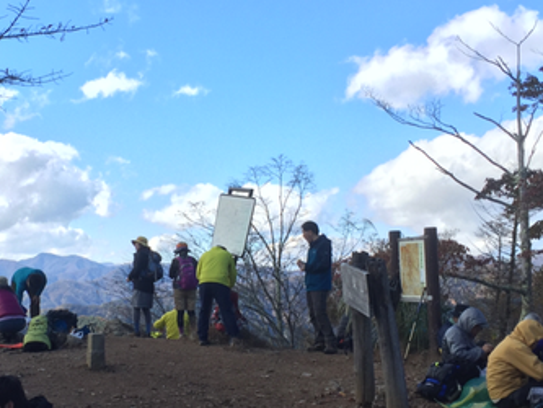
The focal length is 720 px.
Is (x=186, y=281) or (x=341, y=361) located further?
(x=186, y=281)

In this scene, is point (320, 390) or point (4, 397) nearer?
point (4, 397)

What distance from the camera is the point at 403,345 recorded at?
41.6ft

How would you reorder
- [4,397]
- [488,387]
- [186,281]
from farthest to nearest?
[186,281], [488,387], [4,397]

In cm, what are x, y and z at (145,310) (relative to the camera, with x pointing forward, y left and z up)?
(1509, 267, -228)

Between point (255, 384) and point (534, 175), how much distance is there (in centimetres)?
1186

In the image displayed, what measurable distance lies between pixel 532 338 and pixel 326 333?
15.5 ft

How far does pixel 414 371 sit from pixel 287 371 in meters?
2.00

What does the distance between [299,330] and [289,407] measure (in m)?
13.3

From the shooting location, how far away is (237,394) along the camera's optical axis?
950cm

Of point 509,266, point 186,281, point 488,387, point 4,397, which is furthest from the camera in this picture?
point 509,266

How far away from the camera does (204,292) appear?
12464mm

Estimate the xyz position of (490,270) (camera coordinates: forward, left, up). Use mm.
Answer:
(21410, -6179, -1913)

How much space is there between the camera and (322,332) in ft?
42.0

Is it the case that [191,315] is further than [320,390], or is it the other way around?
[191,315]

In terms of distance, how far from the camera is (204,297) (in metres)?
12.5

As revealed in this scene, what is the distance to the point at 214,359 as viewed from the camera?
37.2 feet

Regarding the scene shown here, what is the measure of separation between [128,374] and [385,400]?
368cm

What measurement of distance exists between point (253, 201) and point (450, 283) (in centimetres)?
964

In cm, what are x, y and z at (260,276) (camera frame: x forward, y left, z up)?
(2213, 38, -223)

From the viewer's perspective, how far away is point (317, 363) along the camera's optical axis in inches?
460

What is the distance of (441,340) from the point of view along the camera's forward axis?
1053cm

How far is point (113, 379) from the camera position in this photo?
32.1 ft
